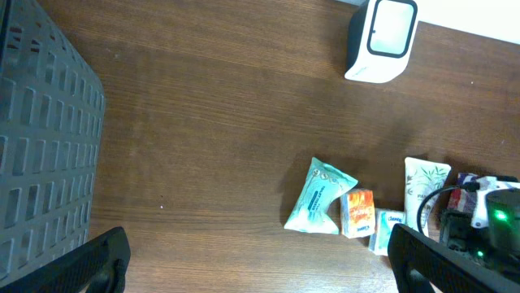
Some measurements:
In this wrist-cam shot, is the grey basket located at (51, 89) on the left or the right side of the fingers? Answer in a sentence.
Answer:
Aligning the TCP with the grey basket located at (51, 89) requires a shift to the left.
